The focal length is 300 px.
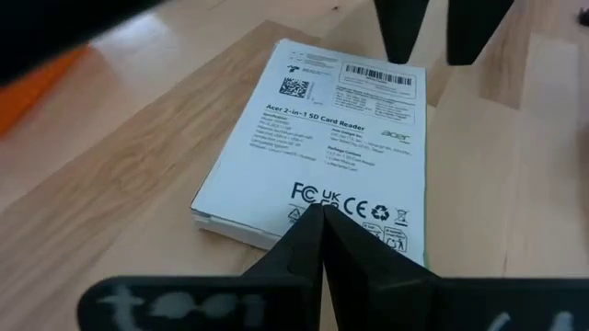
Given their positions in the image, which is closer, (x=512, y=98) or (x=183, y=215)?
(x=183, y=215)

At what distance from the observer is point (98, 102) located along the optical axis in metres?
0.153

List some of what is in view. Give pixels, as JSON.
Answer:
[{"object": "packet", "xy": [345, 207]}]

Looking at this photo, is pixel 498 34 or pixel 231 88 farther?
pixel 498 34

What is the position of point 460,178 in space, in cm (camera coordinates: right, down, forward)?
(7.5, 0.5, 13.5)

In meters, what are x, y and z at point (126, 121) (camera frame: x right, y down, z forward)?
(-0.084, -0.023, 0.147)

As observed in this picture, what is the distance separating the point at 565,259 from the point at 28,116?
24.5 centimetres

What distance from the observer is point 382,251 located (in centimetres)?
7.0

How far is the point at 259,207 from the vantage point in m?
0.118

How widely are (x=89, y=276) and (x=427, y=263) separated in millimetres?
123

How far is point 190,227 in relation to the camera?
0.118 metres

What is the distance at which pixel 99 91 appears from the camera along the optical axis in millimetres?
157

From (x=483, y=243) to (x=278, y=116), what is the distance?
10.3cm

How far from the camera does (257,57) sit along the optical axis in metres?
0.178

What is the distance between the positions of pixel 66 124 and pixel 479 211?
7.66 inches

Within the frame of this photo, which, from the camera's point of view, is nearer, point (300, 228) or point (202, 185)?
point (300, 228)

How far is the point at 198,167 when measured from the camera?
133 mm

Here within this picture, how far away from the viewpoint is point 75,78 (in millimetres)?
162
